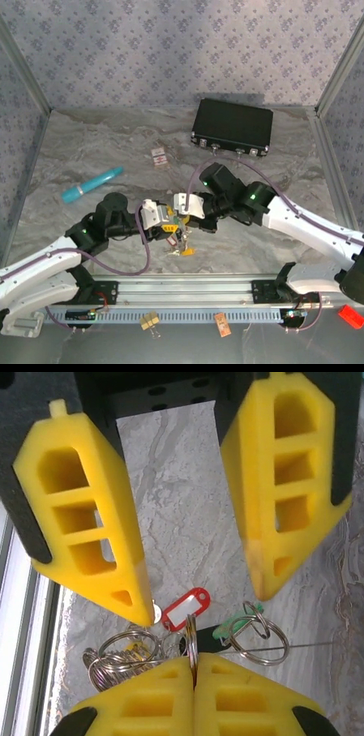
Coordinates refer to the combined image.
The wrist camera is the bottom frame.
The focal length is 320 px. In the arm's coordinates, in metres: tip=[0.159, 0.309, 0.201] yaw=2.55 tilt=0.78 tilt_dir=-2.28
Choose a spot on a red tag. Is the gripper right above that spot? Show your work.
Red tag: at (186, 603)
Going straight down, the gripper lands at: (168, 665)
Gap right in the picture: about 0.014 m
Gap up in the picture: about 0.051 m
Picture right, in the arm's axes = (cos(yaw), sin(yaw)) = (cos(2.55), sin(2.55)) = (-0.830, 0.558)
Picture up, in the arm's axes = (-sin(yaw), cos(yaw)) = (-0.558, -0.830)
Move = gap right * picture right + gap up * picture up = 0.014 * (-0.830, 0.558) + 0.051 * (-0.558, -0.830) = (-0.040, -0.035) m
Target = tip + move = (0.159, 0.309) + (-0.040, -0.035) = (0.119, 0.274) m
Length of the move = sqrt((-0.040)^2 + (-0.035)^2) = 0.053 m
Lined up (within 0.02 m)? 0.053 >= 0.02, so no
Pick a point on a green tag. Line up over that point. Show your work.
Green tag: at (225, 630)
Going straight down, the gripper lands at: (168, 665)
Gap right in the picture: about 0.048 m
Gap up in the picture: about 0.029 m
Picture right, in the arm's axes = (cos(yaw), sin(yaw)) = (cos(2.55), sin(2.55)) = (-0.830, 0.558)
Picture up, in the arm's axes = (-sin(yaw), cos(yaw)) = (-0.558, -0.830)
Move = gap right * picture right + gap up * picture up = 0.048 * (-0.830, 0.558) + 0.029 * (-0.558, -0.830) = (-0.056, 0.003) m
Target = tip + move = (0.159, 0.309) + (-0.056, 0.003) = (0.103, 0.312) m
Length of the move = sqrt((-0.056)^2 + 0.003^2) = 0.056 m
Lined up already (within 0.02 m)? 0.056 >= 0.02, so no
